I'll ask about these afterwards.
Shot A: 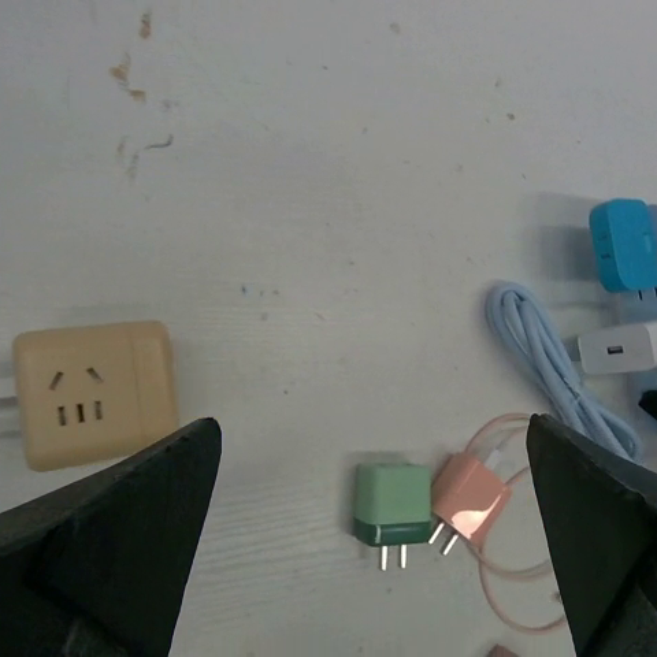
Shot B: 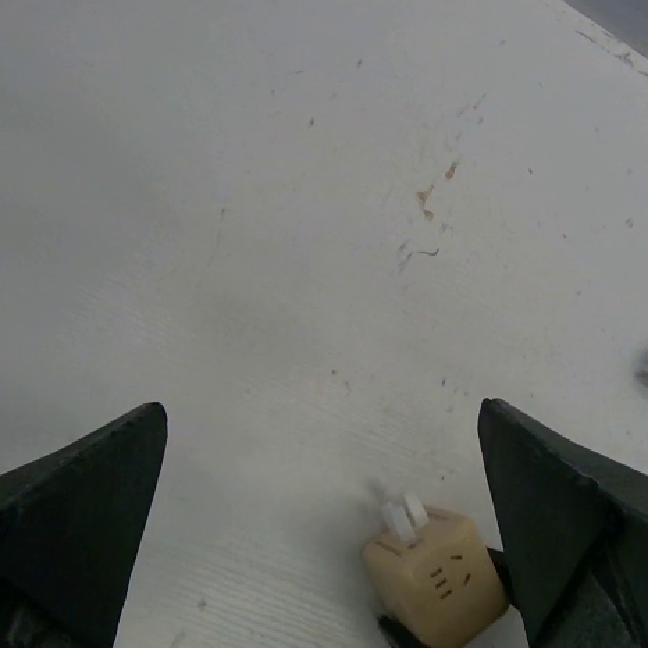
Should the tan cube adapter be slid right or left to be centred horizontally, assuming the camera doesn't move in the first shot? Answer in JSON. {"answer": "right"}
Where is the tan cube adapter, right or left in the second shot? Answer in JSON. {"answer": "right"}
